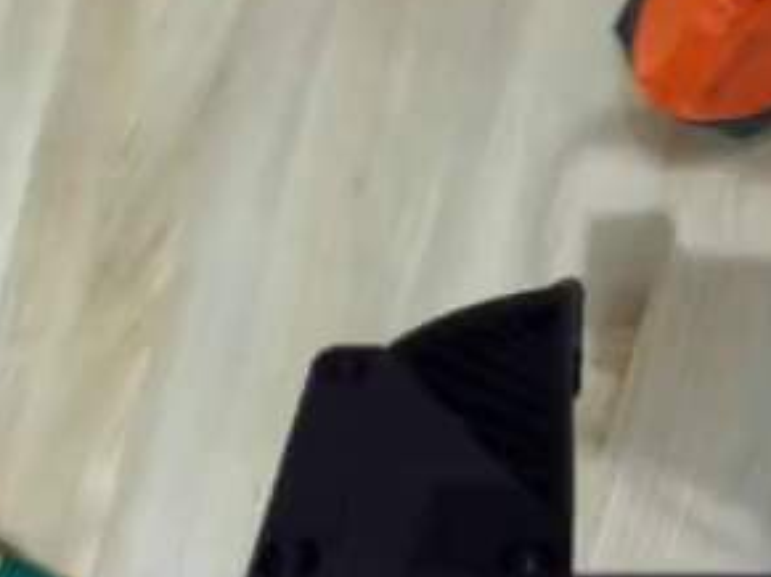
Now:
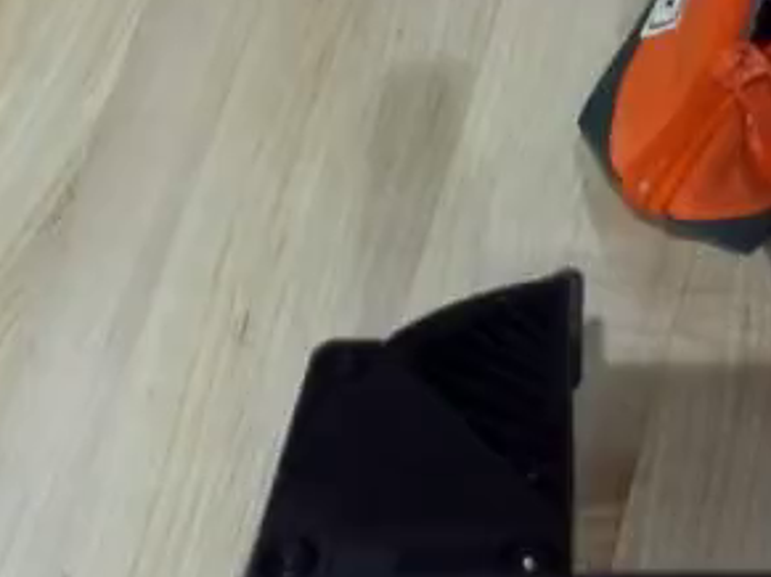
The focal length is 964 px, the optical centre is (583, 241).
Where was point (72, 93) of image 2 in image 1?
out of view
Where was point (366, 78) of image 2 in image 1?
out of view
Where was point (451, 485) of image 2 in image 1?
on the gripper
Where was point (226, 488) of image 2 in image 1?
[353, 301]
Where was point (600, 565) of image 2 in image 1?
[622, 368]
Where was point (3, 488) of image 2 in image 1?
[197, 294]
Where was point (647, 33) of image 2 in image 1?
out of view
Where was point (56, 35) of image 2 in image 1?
out of view
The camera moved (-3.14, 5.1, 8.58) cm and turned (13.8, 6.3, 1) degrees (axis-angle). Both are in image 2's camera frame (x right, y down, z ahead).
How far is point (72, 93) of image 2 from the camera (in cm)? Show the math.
In image 1: out of view, so can't triangulate
Estimated depth ≈ 36.9 cm
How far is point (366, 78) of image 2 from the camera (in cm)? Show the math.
In image 1: out of view, so can't triangulate
Estimated depth ≈ 35.8 cm
